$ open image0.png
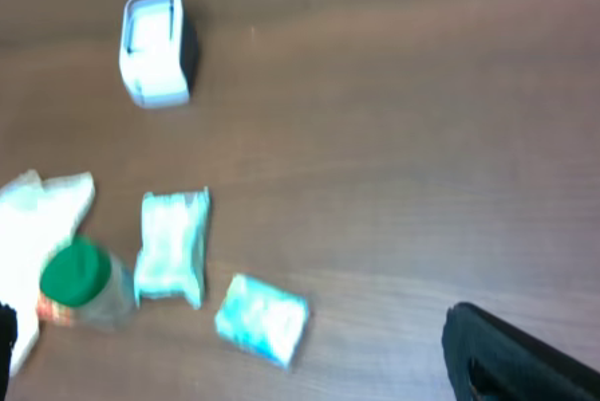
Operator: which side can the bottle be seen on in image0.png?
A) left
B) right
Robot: A) left
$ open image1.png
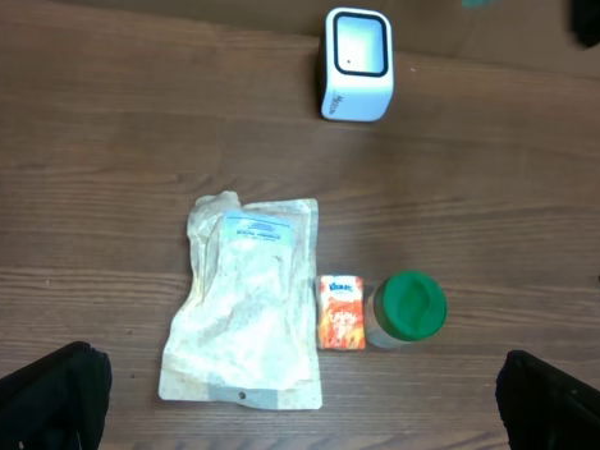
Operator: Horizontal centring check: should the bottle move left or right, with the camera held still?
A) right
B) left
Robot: B) left
